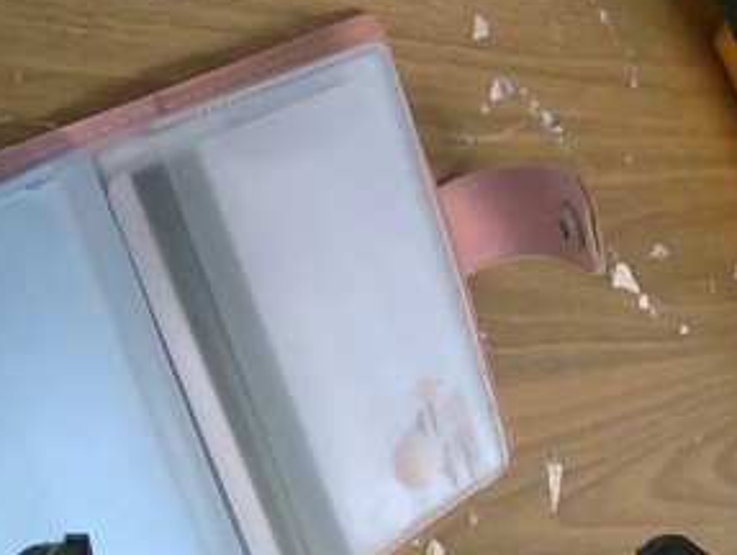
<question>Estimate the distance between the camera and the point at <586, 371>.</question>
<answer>Estimated at 26.4 cm.</answer>
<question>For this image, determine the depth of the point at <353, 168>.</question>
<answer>19.3 cm.</answer>
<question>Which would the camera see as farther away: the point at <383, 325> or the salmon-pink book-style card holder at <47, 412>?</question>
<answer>The point at <383, 325> is further.</answer>
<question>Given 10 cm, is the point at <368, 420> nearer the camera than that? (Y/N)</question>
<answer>N.</answer>
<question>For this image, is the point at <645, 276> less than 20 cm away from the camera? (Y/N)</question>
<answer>N.</answer>
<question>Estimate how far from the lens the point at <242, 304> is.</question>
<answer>Maybe 17.6 cm.</answer>
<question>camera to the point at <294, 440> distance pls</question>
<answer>The point at <294, 440> sits about 18.3 cm away.</answer>
